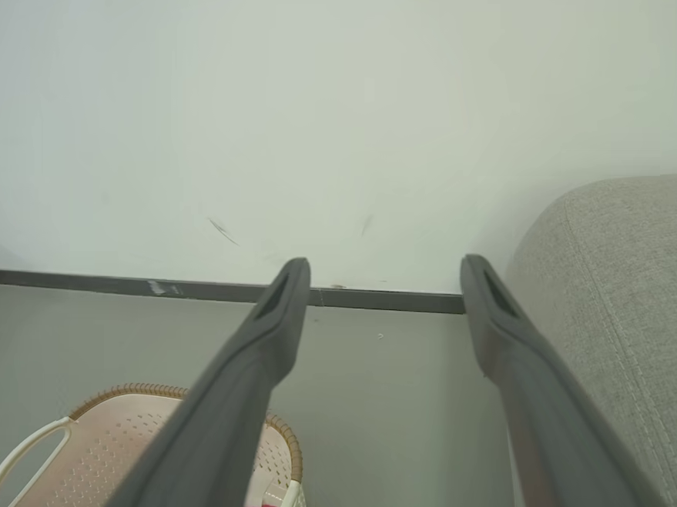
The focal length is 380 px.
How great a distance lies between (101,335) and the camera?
0.75m

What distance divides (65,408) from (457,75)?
2.470 feet

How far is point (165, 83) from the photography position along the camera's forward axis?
51.0 cm

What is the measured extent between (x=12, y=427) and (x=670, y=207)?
0.89 metres

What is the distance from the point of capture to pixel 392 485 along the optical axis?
0.47 m

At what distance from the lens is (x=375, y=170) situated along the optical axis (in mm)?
516

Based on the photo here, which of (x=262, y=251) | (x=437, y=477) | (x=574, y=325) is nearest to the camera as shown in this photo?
(x=574, y=325)

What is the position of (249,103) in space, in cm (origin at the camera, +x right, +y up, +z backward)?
(-11.3, 19.3, -50.0)

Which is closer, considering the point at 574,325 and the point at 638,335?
the point at 638,335

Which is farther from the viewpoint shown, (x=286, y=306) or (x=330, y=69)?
(x=330, y=69)

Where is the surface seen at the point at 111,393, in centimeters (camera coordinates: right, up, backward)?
(-25.9, -16.1, -44.9)

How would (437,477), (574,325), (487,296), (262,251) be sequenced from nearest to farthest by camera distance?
(487,296)
(574,325)
(437,477)
(262,251)

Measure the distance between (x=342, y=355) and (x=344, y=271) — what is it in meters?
0.14

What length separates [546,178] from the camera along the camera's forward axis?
46.2 cm

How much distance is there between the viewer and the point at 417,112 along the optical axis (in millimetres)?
452

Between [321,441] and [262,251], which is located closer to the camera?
[321,441]

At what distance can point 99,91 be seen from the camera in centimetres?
54.1

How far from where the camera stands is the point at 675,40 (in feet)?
1.11

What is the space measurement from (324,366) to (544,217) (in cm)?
40.5

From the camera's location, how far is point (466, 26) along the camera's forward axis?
0.38 m

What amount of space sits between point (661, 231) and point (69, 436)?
59.4 cm

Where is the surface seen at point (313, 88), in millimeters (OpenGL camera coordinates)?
(-28, 200, -465)

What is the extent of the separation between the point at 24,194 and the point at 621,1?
0.93 meters
